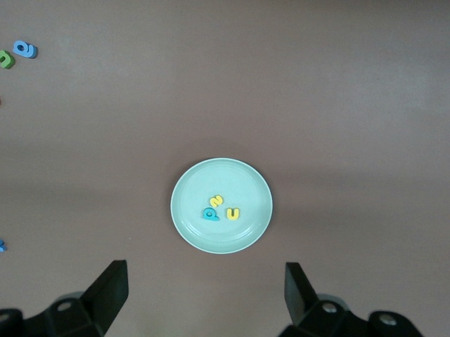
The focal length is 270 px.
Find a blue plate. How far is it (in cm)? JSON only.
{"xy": [221, 203], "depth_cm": 54.7}
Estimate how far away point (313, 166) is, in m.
0.542
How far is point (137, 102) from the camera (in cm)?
50.4
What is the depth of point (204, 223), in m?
0.561
